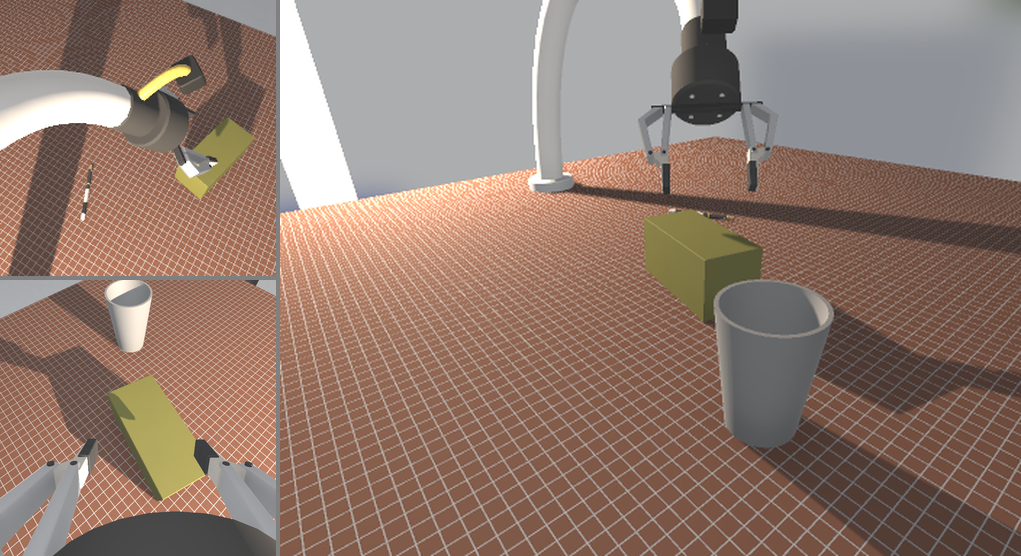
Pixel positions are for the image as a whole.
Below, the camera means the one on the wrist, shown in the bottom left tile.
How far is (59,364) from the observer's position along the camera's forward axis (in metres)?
0.33

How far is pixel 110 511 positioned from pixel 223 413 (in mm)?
224

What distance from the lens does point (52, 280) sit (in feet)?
6.72

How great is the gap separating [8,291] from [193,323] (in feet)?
8.18

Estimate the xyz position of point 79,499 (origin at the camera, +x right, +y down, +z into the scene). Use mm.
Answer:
(-76, 107, 236)

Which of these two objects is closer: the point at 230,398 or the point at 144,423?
the point at 144,423

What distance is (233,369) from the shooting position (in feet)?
1.08

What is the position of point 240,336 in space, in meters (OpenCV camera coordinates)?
(0.209, -0.166, 0.366)

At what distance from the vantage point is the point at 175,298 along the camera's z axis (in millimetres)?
419

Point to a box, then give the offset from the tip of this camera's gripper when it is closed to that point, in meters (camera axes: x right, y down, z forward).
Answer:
[156,437], offset (0.013, -0.005, 0.042)

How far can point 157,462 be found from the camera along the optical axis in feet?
0.63

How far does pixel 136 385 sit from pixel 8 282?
2.75 meters

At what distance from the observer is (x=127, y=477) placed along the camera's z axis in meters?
0.25

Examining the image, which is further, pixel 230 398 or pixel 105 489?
pixel 230 398

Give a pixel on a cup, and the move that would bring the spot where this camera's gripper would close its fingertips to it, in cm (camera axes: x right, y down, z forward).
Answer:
(129, 316), offset (-2.0, -17.9, 11.0)

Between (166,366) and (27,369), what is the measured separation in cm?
25.5

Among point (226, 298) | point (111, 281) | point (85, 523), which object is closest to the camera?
point (85, 523)

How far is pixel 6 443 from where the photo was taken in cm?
26.9

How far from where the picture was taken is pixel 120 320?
0.28m
